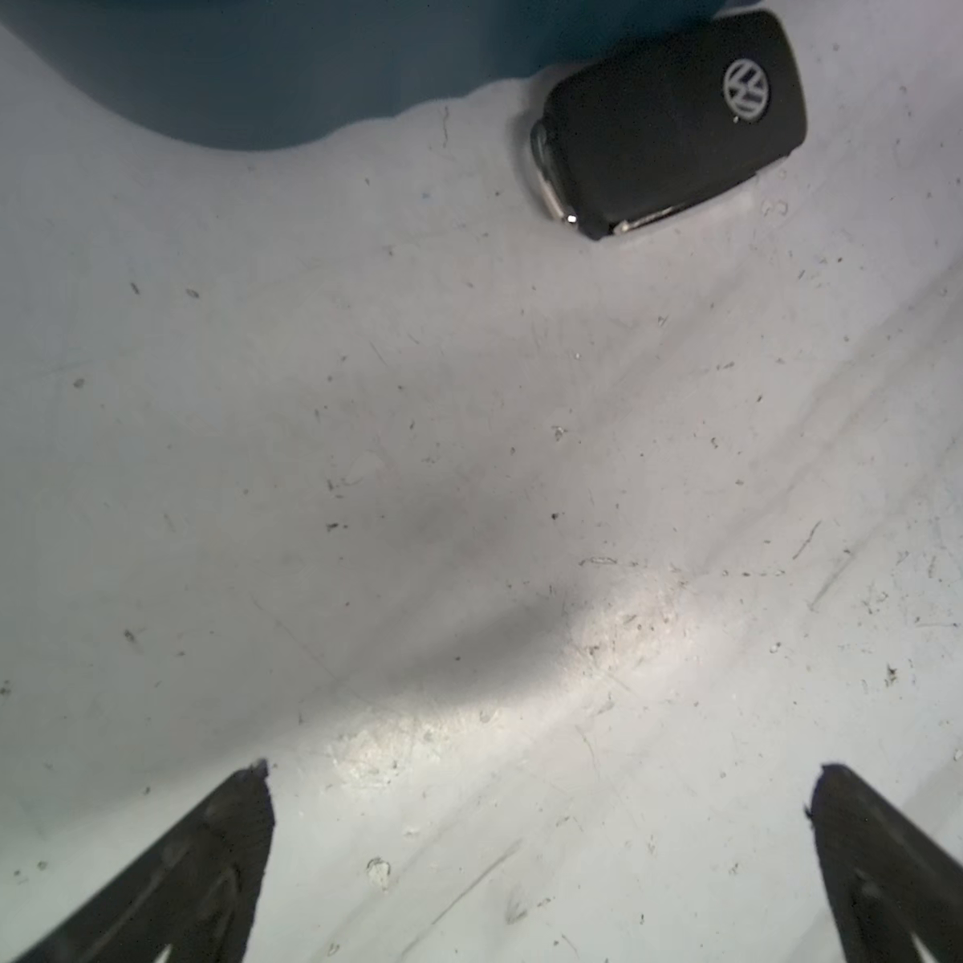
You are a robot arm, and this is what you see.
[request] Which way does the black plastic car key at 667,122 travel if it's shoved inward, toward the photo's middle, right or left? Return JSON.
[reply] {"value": "left"}
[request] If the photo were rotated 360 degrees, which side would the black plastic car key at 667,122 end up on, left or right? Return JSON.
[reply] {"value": "right"}
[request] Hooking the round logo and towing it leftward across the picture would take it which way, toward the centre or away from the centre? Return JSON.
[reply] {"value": "toward the centre"}
